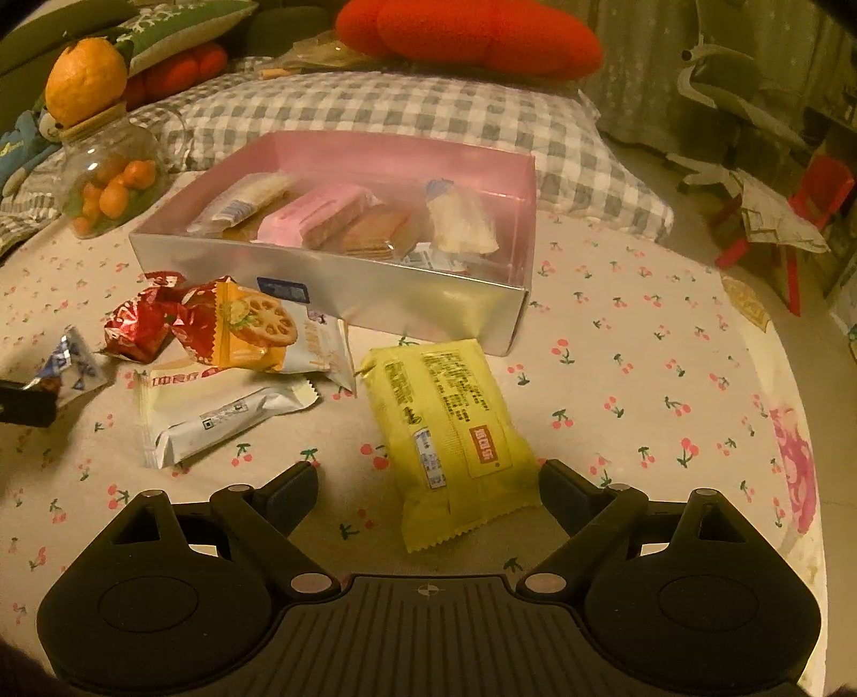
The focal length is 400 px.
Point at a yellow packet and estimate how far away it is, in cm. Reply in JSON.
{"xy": [462, 465], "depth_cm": 14.4}
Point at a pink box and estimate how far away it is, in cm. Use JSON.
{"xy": [433, 306], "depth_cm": 19.4}
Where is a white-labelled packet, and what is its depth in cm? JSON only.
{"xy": [192, 405], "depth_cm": 15.2}
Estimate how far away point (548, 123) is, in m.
0.319
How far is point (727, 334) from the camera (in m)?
0.243
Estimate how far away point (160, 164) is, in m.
0.329
